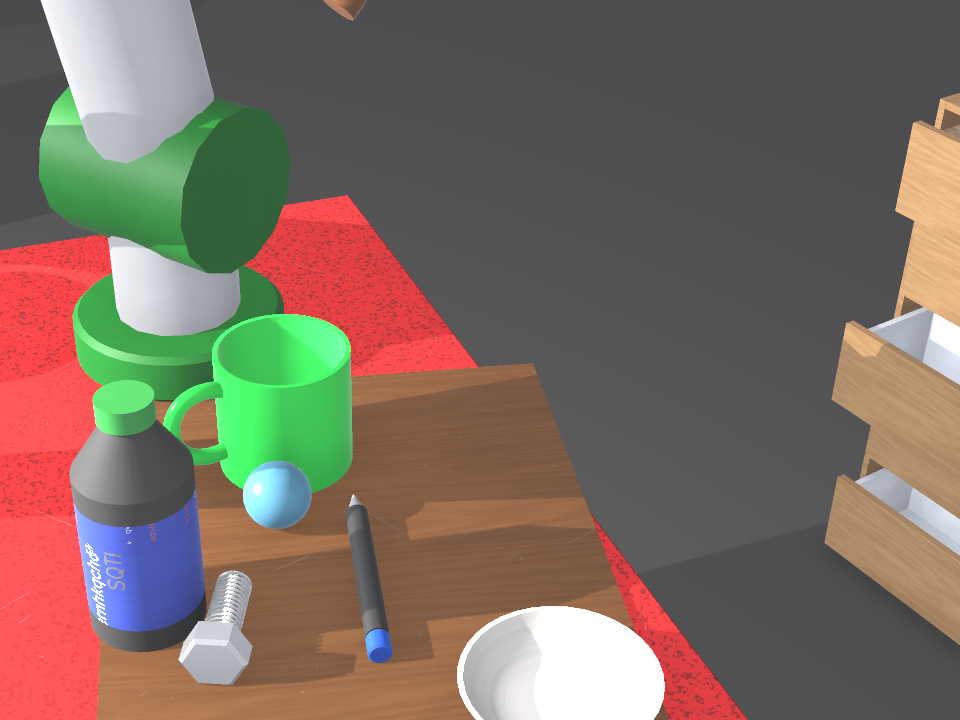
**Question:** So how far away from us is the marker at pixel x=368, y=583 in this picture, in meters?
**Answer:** 0.82

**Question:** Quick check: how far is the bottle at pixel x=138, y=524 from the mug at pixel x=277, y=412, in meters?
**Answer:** 0.15

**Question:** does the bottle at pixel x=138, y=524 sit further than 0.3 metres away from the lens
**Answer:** yes

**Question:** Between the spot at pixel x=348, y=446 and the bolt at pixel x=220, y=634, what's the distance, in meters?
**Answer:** 0.19

